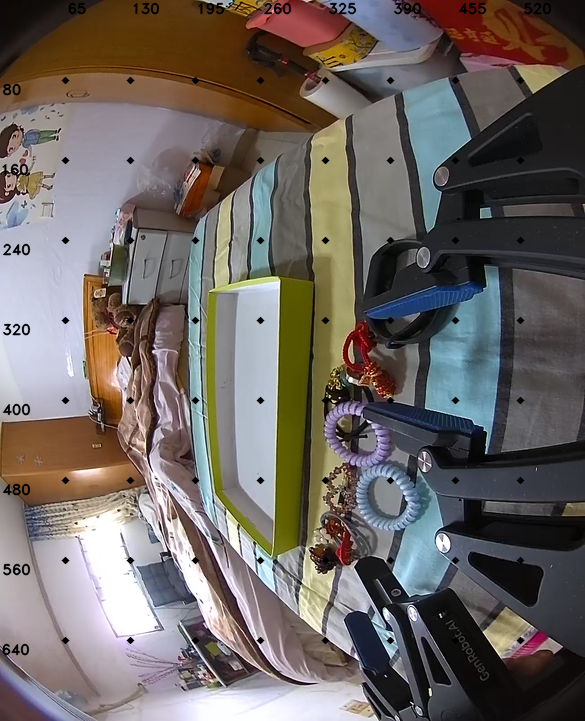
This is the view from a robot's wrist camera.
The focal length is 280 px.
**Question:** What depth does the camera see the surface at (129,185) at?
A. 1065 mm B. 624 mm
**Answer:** A

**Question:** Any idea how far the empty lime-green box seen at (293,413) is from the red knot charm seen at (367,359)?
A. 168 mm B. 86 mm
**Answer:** B

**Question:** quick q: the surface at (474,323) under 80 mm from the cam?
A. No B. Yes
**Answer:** A

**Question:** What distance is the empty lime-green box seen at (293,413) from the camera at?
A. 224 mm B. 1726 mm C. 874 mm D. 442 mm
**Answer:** A

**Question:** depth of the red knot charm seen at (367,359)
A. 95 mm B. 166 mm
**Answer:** B

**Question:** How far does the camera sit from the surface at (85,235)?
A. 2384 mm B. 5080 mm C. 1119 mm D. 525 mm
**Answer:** C

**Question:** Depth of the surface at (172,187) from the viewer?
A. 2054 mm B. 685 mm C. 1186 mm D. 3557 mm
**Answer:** C

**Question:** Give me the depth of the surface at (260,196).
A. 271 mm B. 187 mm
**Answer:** A

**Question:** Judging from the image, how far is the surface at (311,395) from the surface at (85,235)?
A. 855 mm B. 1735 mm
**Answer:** B

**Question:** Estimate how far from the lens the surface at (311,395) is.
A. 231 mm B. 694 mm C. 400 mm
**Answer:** A

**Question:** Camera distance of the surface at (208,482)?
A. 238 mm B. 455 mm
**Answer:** B

